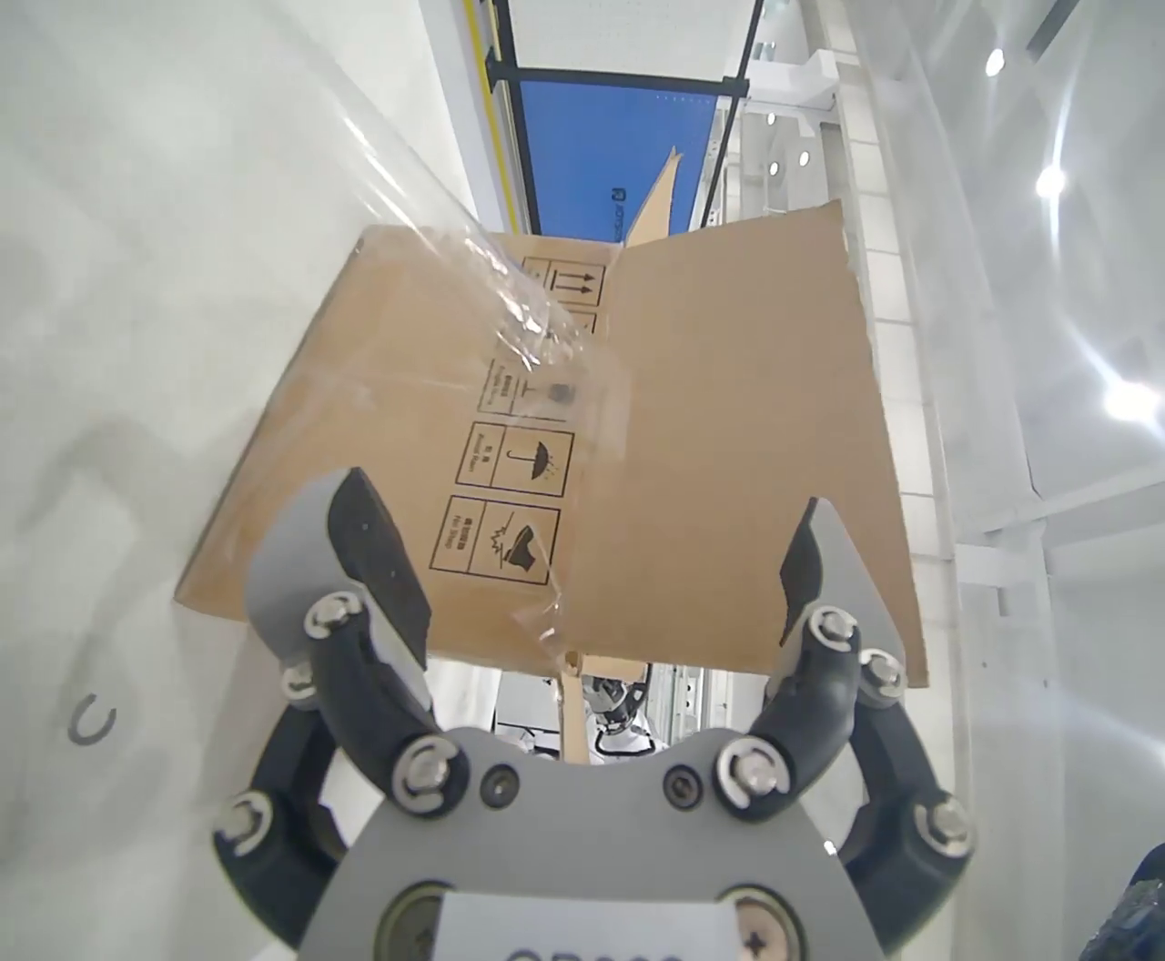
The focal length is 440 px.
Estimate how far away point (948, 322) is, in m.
4.657
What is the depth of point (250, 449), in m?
0.203
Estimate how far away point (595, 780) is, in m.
0.059
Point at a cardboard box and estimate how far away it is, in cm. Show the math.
Position in the image: (742, 405)
Edge pixels: (259, 424), (888, 444)
Size in the image = √((888 - 259)² + (444 - 424)²) = 629 px
Real size ≈ 28.5 cm
Distance = focal length × real size / size in the image = 440 × 28.5 / 629 = 19.9 cm
